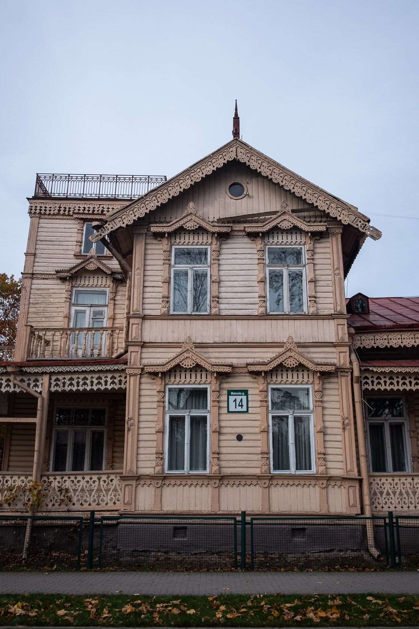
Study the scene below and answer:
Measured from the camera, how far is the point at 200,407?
13.8m

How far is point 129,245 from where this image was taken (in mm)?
16087

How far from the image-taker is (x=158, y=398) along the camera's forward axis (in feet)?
44.9

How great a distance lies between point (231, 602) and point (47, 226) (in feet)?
55.4

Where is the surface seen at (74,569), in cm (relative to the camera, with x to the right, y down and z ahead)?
(-269, 507, 1135)

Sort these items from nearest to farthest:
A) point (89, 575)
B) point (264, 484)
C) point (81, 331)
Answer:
point (89, 575) → point (264, 484) → point (81, 331)

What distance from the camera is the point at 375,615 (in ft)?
25.1

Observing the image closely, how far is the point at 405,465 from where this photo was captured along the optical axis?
590 inches

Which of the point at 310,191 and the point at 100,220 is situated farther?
the point at 100,220

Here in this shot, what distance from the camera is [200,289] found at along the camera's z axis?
47.9 feet

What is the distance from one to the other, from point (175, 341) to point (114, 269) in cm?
782

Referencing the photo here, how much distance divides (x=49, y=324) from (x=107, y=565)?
1033 centimetres

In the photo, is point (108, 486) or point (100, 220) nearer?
point (108, 486)

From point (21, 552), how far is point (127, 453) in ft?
10.9

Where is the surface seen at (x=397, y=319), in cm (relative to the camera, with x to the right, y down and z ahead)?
(543, 15, 1620)

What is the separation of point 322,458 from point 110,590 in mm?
5987

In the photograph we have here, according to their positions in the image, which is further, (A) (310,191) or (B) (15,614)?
(A) (310,191)

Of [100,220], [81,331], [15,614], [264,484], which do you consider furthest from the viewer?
[100,220]

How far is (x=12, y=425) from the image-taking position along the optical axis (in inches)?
698

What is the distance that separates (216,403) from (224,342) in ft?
4.92

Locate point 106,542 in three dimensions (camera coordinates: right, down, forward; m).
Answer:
(-2.37, 5.24, 13.07)

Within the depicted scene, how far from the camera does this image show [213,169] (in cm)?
1480

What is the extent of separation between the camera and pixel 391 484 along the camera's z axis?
13.3m
